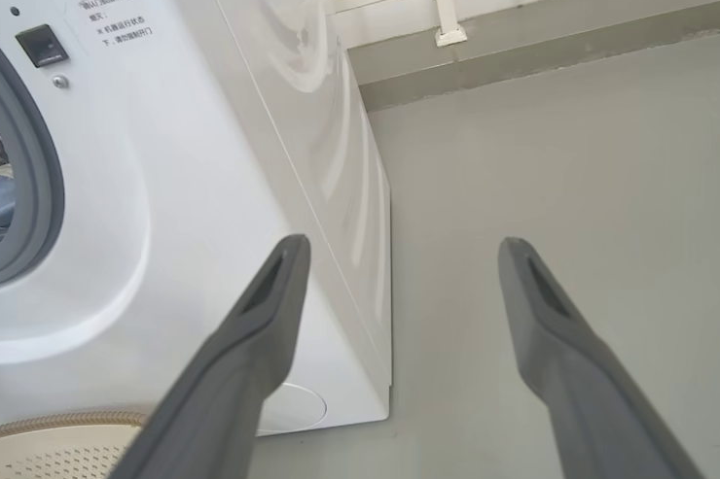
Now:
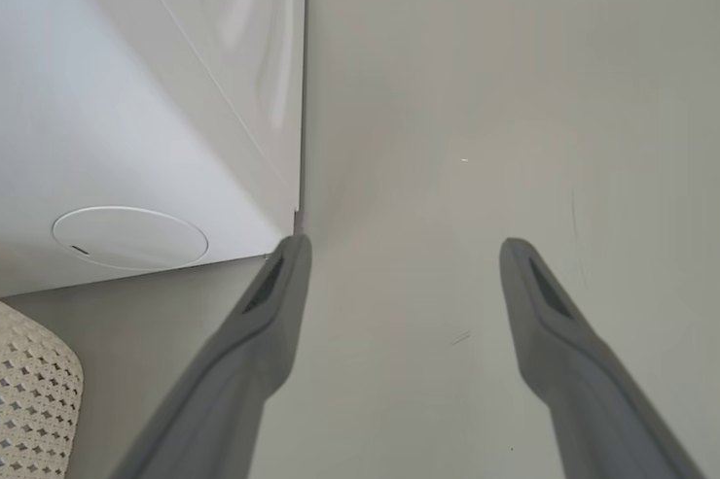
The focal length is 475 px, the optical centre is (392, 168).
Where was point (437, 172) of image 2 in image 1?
[503, 357]
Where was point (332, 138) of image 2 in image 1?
[416, 325]
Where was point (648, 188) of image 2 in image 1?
[676, 375]
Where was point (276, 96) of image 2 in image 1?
[379, 294]
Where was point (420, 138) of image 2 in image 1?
[488, 327]
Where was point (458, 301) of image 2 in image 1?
[527, 470]
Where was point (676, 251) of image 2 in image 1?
[704, 430]
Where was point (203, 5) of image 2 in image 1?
[346, 241]
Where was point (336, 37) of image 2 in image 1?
[416, 240]
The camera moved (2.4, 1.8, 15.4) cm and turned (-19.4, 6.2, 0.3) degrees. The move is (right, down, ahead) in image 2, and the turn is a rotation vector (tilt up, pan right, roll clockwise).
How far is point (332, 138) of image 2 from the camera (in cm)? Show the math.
Same point in image 1: (416, 325)
Lens distortion: small
Corrected for the turn = (416, 325) rotated by (19.4, -6.2, -0.3) degrees = (365, 159)
Disparity in x = 365 - 332 = 33 px
Pixels from centre = 365 - 392 = -27 px
Depth = (focal length * move right - pixels from centre * move ahead) / disparity = (475 * 2.4 - (-27) * 15.4) / 33 = (1140 - (-415.8)) / 33 = 1555.8 / 33 = 47.1 cm
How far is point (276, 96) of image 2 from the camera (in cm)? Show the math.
Same point in image 1: (379, 294)
Lens distortion: small
Corrected for the turn = (379, 294) rotated by (19.4, -6.2, -0.3) degrees = (328, 131)
Disparity in x = 328 - 276 = 52 px
Pixels from centre = 328 - 392 = -64 px
Depth = (focal length * move right - pixels from centre * move ahead) / disparity = (475 * 2.4 - (-64) * 15.4) / 52 = (1140 - (-985.6)) / 52 = 2125.6 / 52 = 40.9 cm
